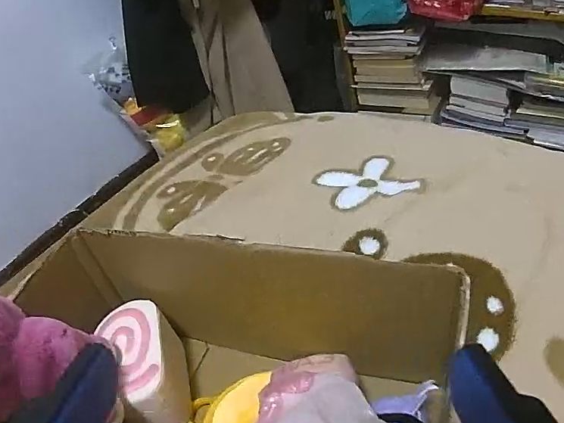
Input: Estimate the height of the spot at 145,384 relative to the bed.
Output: 5.7 cm
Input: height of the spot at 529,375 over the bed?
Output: 0.0 cm
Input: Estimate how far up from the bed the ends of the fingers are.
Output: 15.6 cm
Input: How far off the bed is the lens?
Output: 26.3 cm
